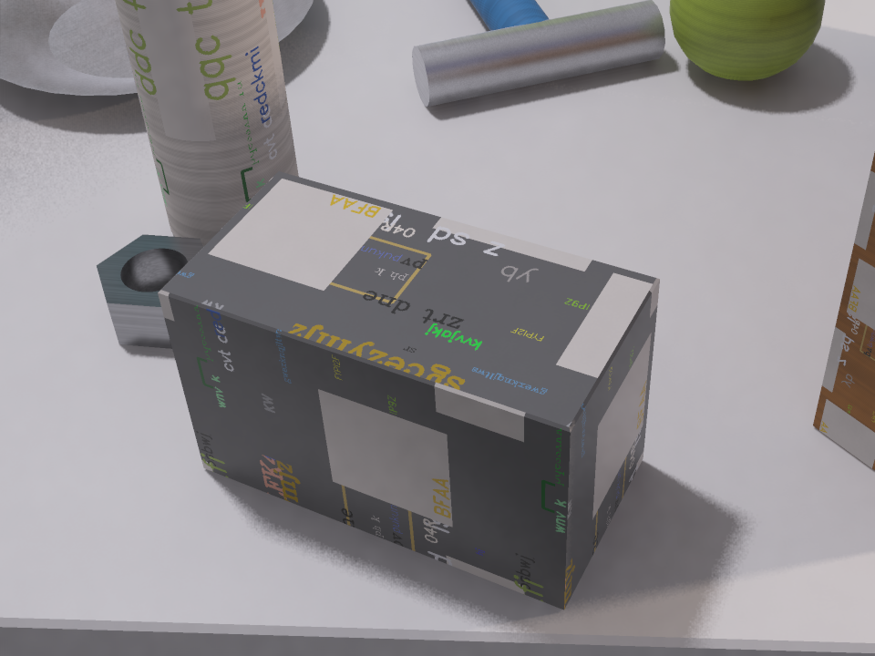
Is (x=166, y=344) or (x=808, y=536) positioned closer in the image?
(x=808, y=536)

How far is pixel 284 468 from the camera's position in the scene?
390 millimetres

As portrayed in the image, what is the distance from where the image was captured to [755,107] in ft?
1.81

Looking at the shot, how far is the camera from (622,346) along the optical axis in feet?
1.11

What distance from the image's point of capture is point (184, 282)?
0.36m

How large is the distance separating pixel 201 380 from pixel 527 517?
0.11 m

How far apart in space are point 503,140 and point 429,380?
0.23 meters

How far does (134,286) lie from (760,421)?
0.23m

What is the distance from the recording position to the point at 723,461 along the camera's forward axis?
406 millimetres

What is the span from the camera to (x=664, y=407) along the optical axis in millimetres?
424

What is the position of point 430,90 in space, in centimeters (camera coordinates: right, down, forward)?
(-0.3, -10.2, 54.8)

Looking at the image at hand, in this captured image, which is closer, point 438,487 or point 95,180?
point 438,487

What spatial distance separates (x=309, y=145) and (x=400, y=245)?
18.9 centimetres

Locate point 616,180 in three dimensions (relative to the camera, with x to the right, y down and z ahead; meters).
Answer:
(0.073, -0.060, 0.518)

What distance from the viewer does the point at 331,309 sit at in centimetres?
35.2

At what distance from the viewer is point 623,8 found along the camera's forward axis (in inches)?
22.30

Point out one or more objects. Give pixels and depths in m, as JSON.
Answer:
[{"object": "box", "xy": [417, 378], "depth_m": 0.331}]

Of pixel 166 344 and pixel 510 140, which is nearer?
pixel 166 344
